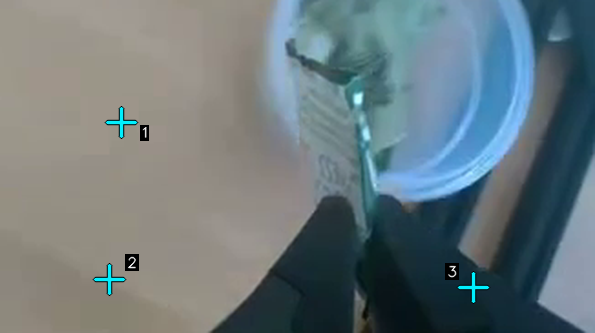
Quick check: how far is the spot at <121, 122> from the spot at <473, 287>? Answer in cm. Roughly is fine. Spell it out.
Twenty-two centimetres.
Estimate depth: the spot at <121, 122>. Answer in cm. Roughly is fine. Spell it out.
Twenty-six centimetres.
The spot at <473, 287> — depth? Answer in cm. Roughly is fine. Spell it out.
Seven centimetres.
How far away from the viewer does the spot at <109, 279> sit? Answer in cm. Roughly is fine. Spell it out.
Twenty-six centimetres.
